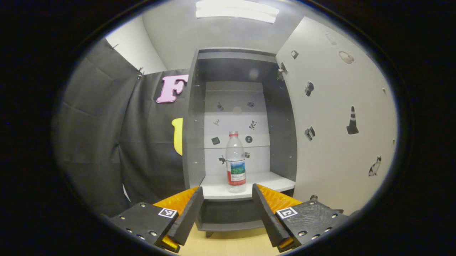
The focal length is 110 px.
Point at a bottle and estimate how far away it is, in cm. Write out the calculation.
Position in the image: (235, 153)
Opposite edges: (225, 162), (244, 161)
Size in pixels = √((244 - 225)² + (162 - 161)²) = 19 px
True size ≈ 6.0 cm
Distance = focal length × true size / size in pixels = 110 × 6.0 / 19 = 34.7 cm
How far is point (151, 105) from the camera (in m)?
0.799
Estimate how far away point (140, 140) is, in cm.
68.6
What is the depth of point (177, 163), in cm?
68.8
